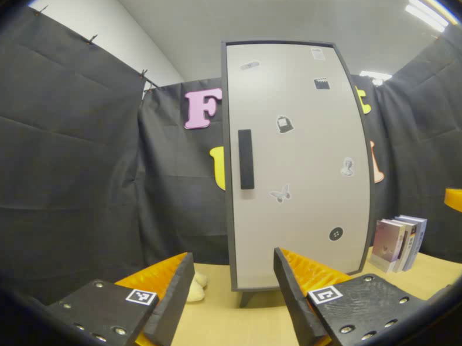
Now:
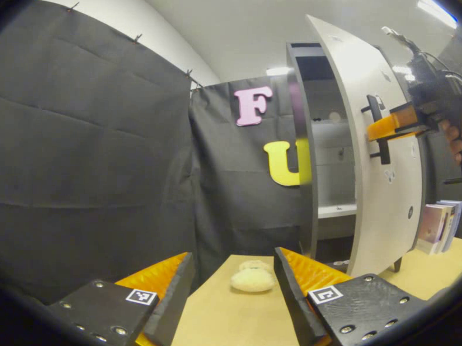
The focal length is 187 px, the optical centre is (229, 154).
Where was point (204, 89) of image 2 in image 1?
[156, 90]
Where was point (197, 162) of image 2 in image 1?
[143, 166]
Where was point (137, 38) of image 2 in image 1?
[92, 39]
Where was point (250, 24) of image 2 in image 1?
[217, 25]
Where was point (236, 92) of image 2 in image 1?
[187, 94]
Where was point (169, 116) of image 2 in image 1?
[116, 118]
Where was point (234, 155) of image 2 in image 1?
[179, 159]
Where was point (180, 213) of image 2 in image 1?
[124, 217]
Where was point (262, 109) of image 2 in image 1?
[211, 111]
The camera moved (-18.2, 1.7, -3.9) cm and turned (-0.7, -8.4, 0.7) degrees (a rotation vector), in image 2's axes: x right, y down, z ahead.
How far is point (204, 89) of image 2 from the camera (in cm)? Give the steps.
Match in image 1: (156, 90)
Lens distortion: too large to triangulate
Estimated depth ≈ 155.9 cm
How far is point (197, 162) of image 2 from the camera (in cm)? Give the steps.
Match in image 1: (143, 166)
Lens distortion: too large to triangulate
Estimated depth ≈ 129.6 cm
